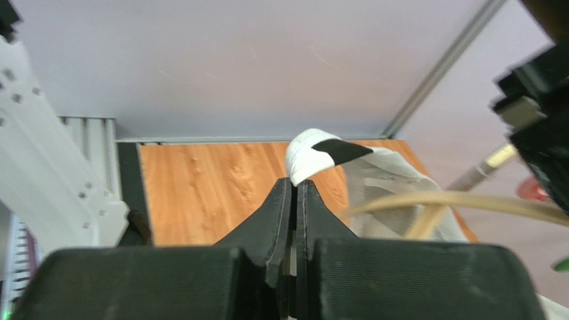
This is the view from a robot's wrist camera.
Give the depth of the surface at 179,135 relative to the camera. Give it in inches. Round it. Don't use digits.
Twenty-seven inches
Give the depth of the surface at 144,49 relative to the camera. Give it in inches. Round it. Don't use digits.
Twenty-one inches
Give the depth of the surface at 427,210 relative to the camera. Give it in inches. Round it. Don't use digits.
Six inches
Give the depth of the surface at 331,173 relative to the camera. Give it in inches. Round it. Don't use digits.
Twenty-nine inches
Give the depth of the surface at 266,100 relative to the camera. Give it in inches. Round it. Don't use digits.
Twenty-eight inches
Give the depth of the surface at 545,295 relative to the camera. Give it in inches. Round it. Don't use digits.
Twenty-six inches
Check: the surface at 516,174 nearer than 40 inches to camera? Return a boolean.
True
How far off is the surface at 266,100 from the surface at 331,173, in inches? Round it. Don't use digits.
Eight inches
